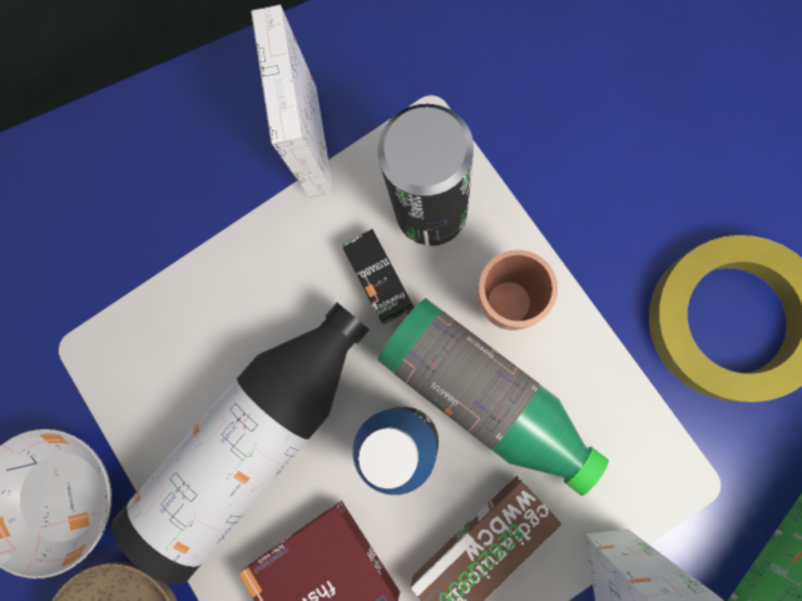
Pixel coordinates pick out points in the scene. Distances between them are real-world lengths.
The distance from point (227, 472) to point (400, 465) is 13 cm.
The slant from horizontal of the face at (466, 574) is 0 deg.
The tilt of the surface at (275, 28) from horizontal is 0 deg.
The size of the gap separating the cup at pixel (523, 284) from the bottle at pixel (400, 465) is 7 cm.
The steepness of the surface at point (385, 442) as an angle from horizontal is 0 deg.
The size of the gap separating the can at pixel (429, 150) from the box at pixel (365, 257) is 2 cm.
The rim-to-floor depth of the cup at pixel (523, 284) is 7 cm.
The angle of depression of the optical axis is 81 deg.
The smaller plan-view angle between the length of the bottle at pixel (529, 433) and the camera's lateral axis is 38 deg.
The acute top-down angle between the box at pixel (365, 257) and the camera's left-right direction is 62 deg.
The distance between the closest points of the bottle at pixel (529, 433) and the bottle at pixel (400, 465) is 1 cm.
